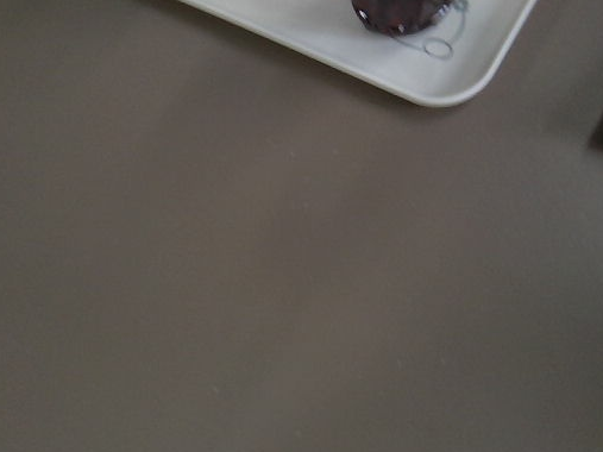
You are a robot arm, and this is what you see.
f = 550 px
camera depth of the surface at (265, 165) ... 14.4 inches
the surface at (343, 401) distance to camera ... 12.2 inches
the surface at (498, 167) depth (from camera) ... 13.1 inches
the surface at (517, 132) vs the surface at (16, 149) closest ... the surface at (517, 132)
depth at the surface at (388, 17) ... 14.0 inches
